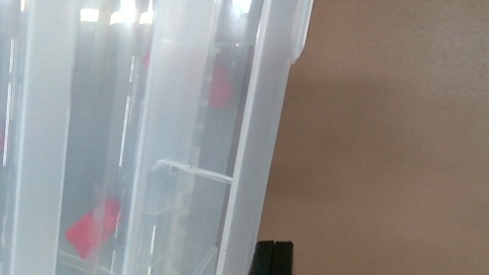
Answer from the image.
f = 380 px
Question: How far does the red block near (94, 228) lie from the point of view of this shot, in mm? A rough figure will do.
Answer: The distance between the camera and the red block near (94, 228) comes out to 206 mm.

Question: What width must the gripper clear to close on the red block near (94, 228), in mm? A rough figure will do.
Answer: A grasp on the red block near (94, 228) requires a jaw opening of about 18 mm.

